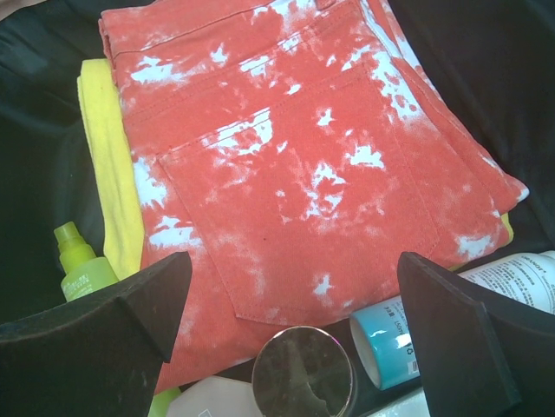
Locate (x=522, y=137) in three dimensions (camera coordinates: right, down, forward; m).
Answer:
(0.160, -0.046, 0.235)

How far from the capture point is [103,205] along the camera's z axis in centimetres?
29.1

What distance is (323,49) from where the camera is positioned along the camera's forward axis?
0.866 ft

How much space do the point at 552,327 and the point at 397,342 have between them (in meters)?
0.134

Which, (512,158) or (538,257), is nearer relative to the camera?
(538,257)

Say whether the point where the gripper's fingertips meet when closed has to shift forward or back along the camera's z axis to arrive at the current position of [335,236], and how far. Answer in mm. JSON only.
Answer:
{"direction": "forward", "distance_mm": 82}

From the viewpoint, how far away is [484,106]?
9.98 inches

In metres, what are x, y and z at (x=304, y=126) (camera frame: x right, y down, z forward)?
(0.019, -0.056, 0.255)

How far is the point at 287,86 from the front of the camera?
265 mm

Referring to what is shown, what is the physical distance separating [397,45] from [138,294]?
255 mm

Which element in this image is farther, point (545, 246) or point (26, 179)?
point (26, 179)

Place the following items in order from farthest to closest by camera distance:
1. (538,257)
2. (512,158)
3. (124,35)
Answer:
1. (124,35)
2. (512,158)
3. (538,257)

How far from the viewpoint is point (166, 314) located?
12.5cm

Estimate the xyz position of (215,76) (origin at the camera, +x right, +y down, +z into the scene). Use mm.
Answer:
(-44, -95, 273)

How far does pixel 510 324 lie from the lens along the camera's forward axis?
0.071 m

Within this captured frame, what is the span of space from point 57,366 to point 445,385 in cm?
9.3

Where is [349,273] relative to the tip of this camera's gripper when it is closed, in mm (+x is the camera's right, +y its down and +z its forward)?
(36, 18, 72)

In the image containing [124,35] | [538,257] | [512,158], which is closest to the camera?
[538,257]

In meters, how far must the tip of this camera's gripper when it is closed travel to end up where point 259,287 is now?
0.081

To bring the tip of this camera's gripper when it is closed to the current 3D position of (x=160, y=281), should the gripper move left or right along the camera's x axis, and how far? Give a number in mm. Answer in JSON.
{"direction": "left", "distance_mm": 43}

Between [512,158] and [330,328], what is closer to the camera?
[330,328]

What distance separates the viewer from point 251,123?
0.264 metres

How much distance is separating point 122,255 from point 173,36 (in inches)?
6.48

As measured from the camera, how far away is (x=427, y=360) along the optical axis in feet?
0.373

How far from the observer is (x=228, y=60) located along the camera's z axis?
0.900 ft

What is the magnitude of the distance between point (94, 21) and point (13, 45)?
0.065 m

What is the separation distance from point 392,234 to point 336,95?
0.101 m
